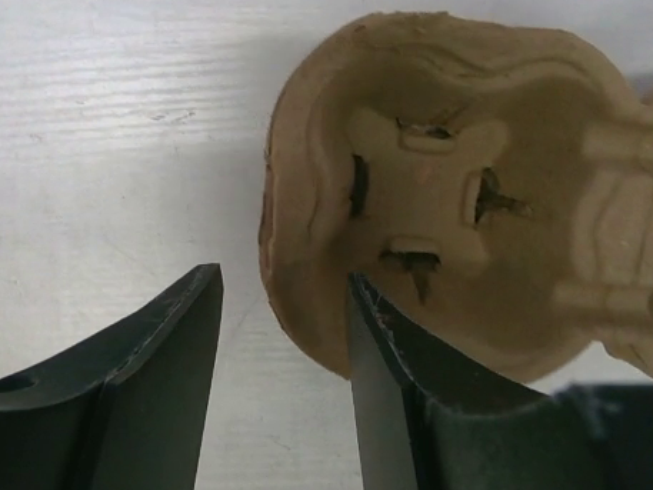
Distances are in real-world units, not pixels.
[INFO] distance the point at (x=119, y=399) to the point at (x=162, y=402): 2 cm
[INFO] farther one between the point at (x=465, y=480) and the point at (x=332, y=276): The point at (x=332, y=276)
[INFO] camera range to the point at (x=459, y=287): 20 cm
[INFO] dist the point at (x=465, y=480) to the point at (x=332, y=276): 12 cm
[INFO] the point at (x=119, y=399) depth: 7 cm
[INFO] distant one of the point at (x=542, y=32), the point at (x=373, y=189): The point at (x=373, y=189)
